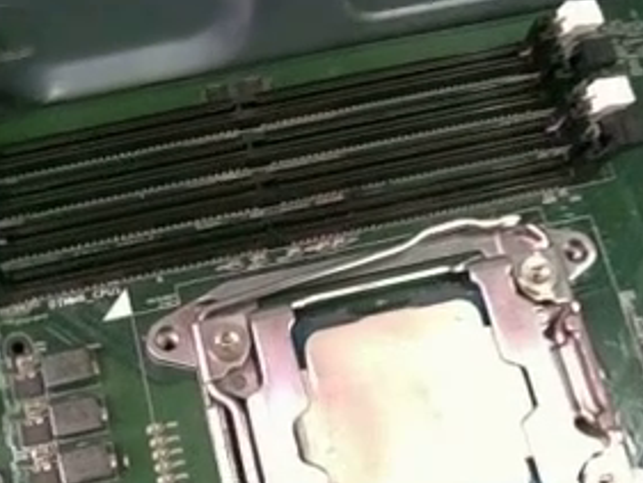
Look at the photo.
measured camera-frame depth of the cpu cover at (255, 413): 187 mm
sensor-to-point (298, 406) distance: 187 mm
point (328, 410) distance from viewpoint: 187 mm
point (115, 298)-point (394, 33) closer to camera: point (115, 298)
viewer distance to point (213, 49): 216 mm
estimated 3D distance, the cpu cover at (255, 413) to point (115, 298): 41 mm
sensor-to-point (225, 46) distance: 216 mm
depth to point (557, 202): 216 mm
